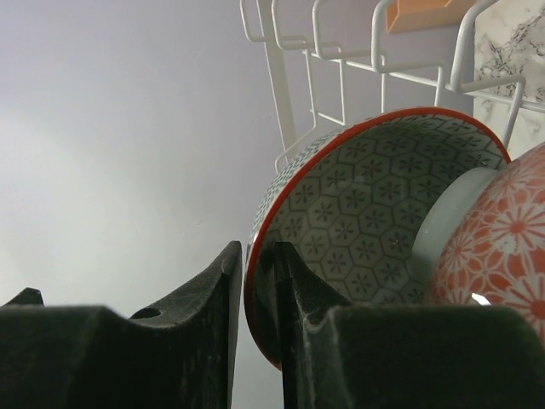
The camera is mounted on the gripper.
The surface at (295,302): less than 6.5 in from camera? yes
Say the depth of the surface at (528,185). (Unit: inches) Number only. 3.0
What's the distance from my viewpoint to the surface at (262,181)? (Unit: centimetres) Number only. 51.0
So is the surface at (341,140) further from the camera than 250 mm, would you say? no
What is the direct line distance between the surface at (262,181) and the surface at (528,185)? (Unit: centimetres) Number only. 44.1
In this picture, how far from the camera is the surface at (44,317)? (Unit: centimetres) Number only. 3.4
